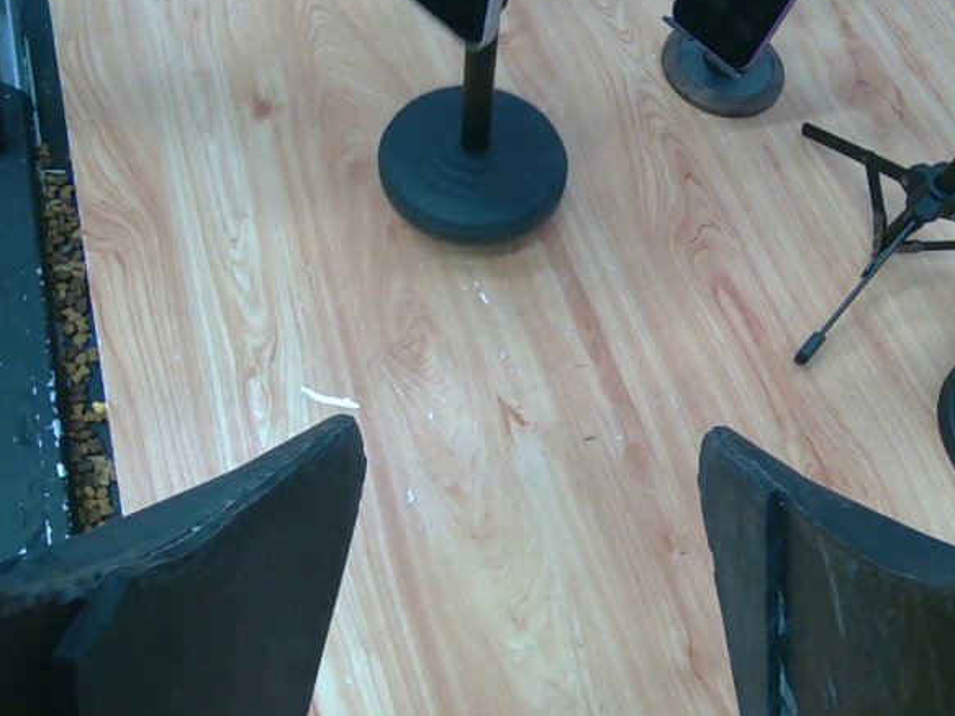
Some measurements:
Question: Do you need to move left to be aligned with the phone near (734, 2)?
Answer: No.

Question: how far is the phone near (734, 2) in front of gripper along the direction its pointing
Answer: 37.6cm.

